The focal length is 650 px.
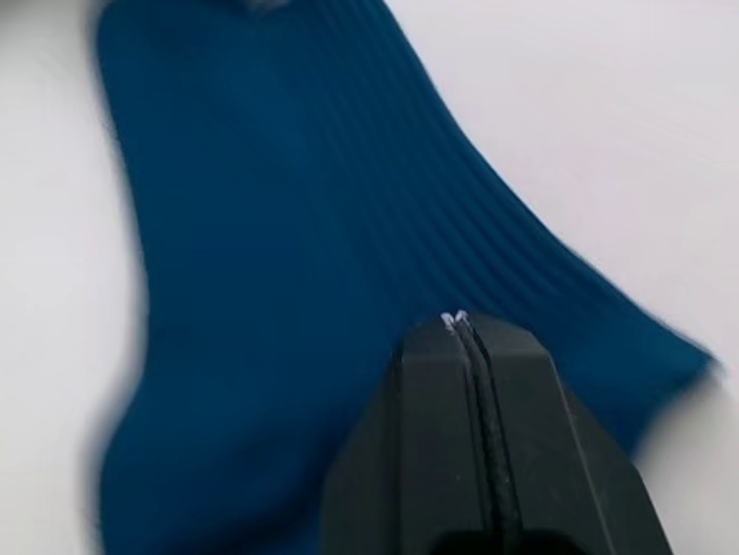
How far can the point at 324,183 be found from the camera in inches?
5.43

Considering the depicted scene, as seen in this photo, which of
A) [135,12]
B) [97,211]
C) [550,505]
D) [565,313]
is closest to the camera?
[550,505]

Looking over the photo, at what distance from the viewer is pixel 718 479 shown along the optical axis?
0.322 ft

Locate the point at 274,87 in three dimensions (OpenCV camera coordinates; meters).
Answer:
(-0.023, -0.046, 0.158)

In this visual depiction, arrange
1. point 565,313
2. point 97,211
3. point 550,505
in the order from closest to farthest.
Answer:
point 550,505
point 565,313
point 97,211

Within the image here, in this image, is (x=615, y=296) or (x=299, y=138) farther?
(x=299, y=138)

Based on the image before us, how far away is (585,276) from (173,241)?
8.1 cm

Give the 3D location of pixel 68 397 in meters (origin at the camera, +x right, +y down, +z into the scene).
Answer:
(-0.050, 0.020, 0.112)

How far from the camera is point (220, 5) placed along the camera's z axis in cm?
18.0

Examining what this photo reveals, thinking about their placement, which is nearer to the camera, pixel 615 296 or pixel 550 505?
pixel 550 505

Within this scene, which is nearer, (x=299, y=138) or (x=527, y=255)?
(x=527, y=255)

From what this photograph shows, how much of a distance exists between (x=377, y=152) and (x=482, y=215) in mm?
29

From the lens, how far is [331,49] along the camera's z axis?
6.51 inches

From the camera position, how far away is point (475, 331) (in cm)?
8.3

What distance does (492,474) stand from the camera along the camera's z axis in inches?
2.39

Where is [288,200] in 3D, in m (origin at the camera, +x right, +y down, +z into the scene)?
(-0.017, -0.016, 0.136)

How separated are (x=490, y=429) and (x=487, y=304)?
0.053m

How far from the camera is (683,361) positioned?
0.109 m

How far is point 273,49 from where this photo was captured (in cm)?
16.7

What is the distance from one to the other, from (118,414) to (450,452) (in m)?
0.069

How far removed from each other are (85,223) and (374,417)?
0.310 feet

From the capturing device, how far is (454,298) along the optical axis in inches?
4.62
